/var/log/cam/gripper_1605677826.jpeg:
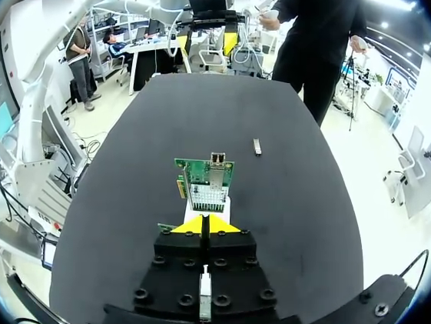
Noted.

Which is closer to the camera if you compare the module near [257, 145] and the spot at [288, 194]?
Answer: spot at [288, 194]
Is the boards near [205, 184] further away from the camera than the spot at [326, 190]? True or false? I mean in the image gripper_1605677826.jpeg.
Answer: false
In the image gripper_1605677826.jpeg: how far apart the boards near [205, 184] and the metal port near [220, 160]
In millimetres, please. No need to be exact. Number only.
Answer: 52
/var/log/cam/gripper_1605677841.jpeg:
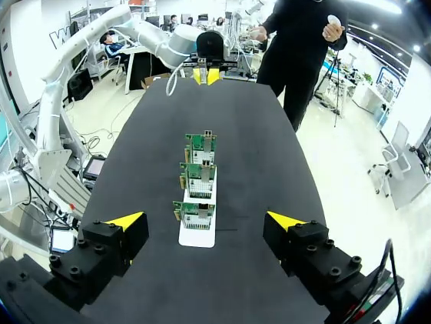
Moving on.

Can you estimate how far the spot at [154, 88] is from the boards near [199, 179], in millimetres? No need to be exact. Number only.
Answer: 661
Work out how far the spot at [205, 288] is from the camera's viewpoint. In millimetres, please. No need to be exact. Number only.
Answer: 262
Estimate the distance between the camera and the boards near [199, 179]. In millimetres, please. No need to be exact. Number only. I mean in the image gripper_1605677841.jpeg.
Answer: 313
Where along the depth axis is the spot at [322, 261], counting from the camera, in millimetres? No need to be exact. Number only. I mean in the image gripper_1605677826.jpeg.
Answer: 208
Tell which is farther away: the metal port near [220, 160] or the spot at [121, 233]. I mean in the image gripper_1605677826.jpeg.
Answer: spot at [121, 233]
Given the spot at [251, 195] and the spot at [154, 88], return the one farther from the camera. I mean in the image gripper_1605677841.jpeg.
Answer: spot at [154, 88]
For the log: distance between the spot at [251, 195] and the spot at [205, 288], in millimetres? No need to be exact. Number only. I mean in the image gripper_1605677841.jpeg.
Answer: 254
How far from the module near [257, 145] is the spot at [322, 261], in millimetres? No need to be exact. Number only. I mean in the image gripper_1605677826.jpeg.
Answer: 300
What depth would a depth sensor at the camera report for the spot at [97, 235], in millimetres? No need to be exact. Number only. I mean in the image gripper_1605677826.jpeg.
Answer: 232
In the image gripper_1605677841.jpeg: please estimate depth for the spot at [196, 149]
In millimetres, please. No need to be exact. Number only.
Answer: 357
